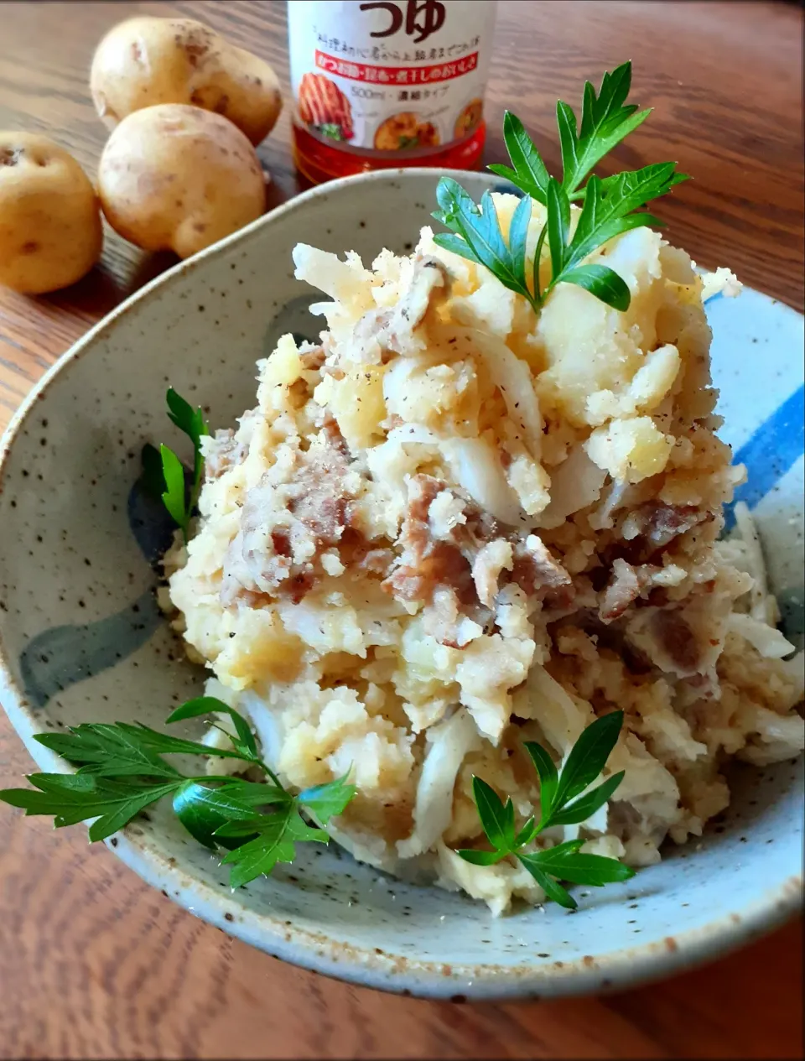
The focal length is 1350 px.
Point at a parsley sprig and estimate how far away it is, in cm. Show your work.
Location: (559, 199)
Opposite edges: (489, 268), (650, 111)
Apparent size = √((650 - 489)² + (268 - 111)²) = 225 px
Physical size ≈ 4.8 cm
Distance from the camera = focal length · physical size / apparent size = 1350 · 4.8 / 225 = 28.8 cm
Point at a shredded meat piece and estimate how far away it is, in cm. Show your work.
Location: (291, 524)
Opposite edges: (227, 605), (341, 439)
Apparent size = √((341 - 227)² + (605 - 439)²) = 201 px
Physical size ≈ 4.5 cm
Distance from the camera = focal length · physical size / apparent size = 1350 · 4.5 / 201 = 30.2 cm
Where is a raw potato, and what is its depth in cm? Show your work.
Location: (181, 73)
Opposite edges: (95, 56), (281, 96)
Apparent size = √((281 - 95)² + (96 - 56)²) = 190 px
Physical size ≈ 6.9 cm
Distance from the camera = focal length · physical size / apparent size = 1350 · 6.9 / 190 = 49.0 cm
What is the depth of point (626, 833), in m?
0.315
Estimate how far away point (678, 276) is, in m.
0.291
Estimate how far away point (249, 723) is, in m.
0.332
